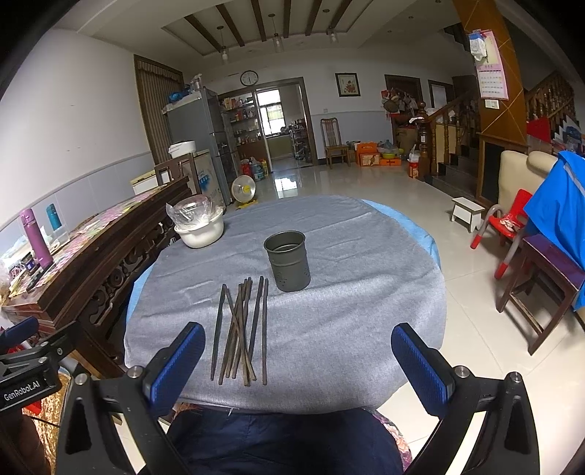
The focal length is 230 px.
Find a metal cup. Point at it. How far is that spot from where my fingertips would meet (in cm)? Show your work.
Where the fingertips would meet: at (297, 320), depth ≈ 12.9 cm
Metal cup: at (288, 261), depth ≈ 40.9 cm
Ahead = object depth − fingertip depth = 40.9 − 12.9 = 28.0 cm
Right of the fingertips ≈ -1.5 cm
Down from the fingertips ≈ -3.0 cm
Total distance = √(ahead² + right² + down²) = √(28.0² + (-1.5)² + (-3.0)²) = 28.2 cm
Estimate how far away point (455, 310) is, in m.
0.94
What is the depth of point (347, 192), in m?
2.75
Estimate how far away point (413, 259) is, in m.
0.45
